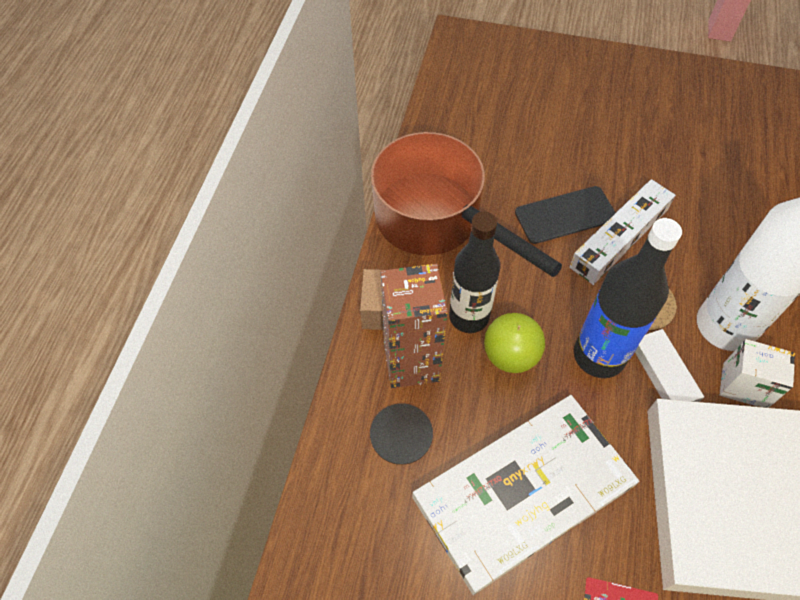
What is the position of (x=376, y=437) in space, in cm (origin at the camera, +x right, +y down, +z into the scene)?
(-3.1, 18.4, 95.5)

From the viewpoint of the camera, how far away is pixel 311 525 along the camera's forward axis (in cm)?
90.1

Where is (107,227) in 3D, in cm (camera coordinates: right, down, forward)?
(-90.6, -22.5, 220.7)

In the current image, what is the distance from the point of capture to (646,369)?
1.003 m

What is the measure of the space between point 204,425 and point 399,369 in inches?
14.29

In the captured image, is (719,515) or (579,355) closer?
(719,515)

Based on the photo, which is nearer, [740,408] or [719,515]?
[719,515]

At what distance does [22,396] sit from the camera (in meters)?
1.923

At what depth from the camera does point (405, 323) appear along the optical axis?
0.837 m

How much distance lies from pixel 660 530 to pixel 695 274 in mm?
404

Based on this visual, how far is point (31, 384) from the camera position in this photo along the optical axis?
1.941 m

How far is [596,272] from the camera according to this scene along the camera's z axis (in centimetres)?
105.3

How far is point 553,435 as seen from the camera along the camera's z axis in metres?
0.930

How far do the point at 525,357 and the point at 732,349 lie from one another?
31.5 cm

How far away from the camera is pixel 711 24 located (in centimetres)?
261.8

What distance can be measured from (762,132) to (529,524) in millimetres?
819

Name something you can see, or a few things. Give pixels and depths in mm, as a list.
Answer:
- bottle [475, 277]: 914 mm

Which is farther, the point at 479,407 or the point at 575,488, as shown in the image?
the point at 479,407
